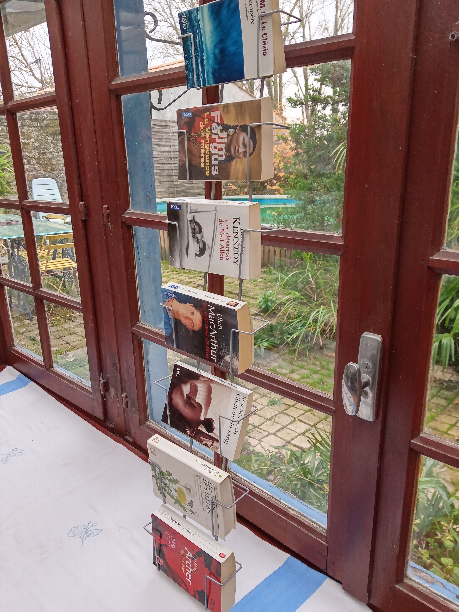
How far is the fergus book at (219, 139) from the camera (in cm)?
75.7
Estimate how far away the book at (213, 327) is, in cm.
82.0
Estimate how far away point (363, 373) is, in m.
0.72
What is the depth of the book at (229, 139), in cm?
75.7
